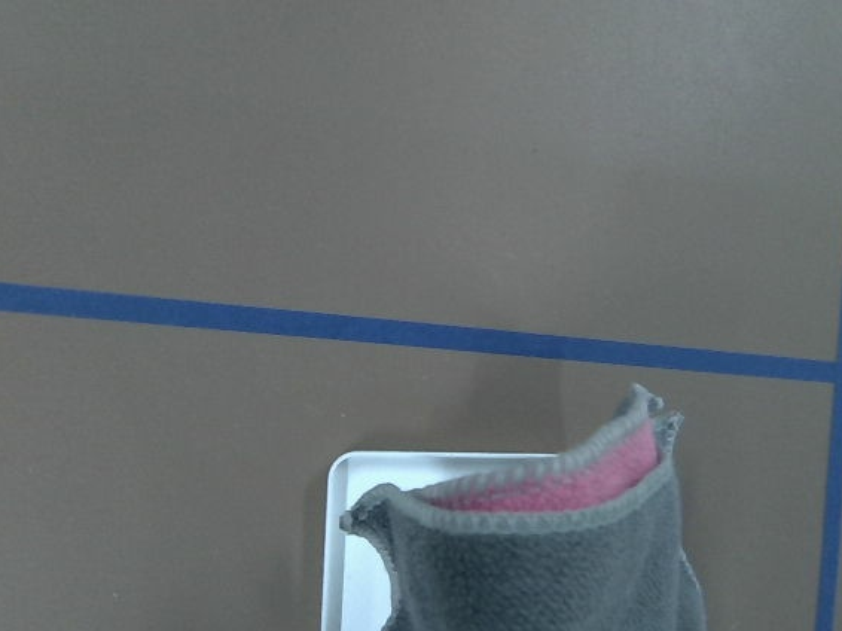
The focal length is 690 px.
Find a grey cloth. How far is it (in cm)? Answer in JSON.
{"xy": [521, 609], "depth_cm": 12.7}
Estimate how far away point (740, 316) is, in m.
0.317
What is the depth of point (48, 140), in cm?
24.9
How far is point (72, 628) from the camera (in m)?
0.253
